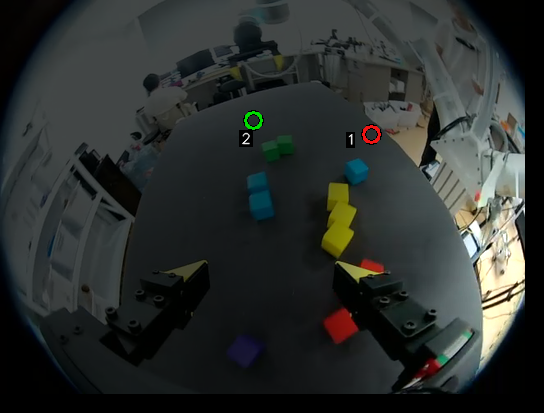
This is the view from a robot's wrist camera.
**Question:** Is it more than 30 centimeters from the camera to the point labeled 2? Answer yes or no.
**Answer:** Yes

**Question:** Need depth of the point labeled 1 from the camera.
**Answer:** 35.8 centimeters

